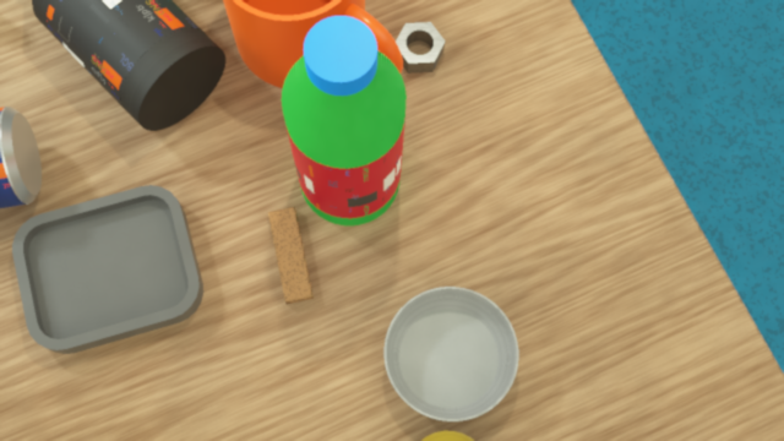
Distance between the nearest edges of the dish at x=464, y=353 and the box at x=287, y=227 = 1.8 inches
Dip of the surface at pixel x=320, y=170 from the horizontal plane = 90°
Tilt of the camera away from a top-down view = 17°
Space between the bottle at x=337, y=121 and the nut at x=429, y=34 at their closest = 1.8 inches
